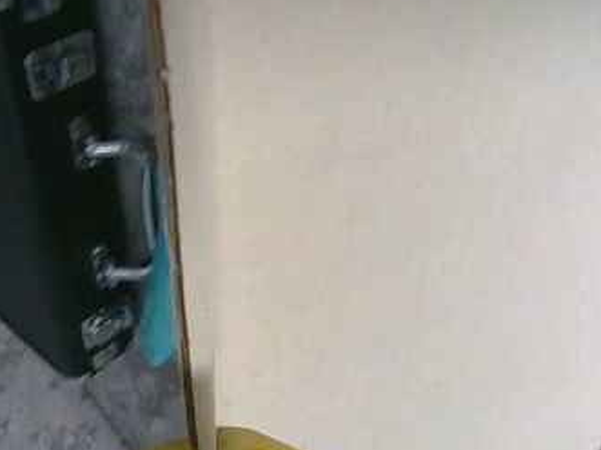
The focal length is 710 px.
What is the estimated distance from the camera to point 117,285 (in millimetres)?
463

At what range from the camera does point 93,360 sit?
1.599ft

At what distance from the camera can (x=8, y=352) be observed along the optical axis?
692 millimetres

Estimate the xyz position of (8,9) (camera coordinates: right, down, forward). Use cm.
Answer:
(-13.8, -10.2, 31.8)

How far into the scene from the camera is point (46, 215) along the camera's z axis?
392 mm

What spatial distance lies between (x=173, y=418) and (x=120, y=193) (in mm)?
218

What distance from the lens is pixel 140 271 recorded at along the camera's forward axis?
1.445ft

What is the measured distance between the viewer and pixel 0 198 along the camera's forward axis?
1.328 feet

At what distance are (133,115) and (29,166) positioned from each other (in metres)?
0.065

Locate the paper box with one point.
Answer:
(471, 131)

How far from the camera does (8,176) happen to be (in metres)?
0.385

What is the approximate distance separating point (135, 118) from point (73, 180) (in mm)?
51

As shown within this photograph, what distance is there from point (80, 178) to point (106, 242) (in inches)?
2.20

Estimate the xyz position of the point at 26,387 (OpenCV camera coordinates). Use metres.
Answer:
(-0.274, 0.164, 0.685)

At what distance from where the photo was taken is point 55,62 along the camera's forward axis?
13.76 inches
